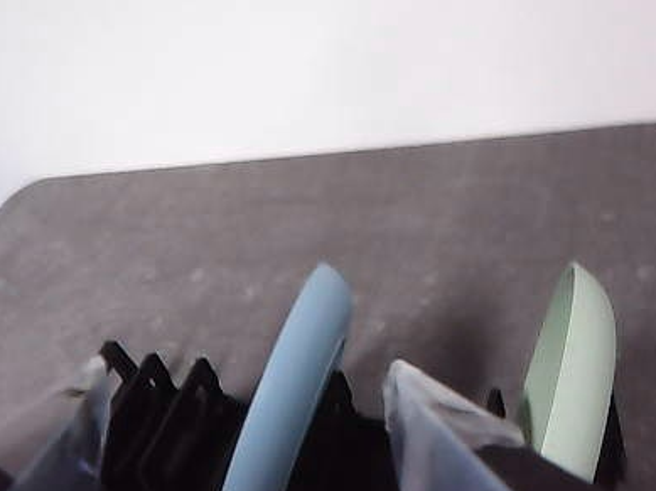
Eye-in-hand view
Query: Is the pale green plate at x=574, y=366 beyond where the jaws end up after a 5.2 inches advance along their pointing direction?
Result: Yes.
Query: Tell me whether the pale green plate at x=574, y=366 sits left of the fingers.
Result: No.
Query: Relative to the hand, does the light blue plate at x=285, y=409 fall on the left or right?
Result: Right.
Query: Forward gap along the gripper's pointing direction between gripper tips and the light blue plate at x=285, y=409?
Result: 9 inches.
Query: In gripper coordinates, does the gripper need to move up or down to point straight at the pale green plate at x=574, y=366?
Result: Down.
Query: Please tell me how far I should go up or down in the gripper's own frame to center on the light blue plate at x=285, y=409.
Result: Down by 6 inches.
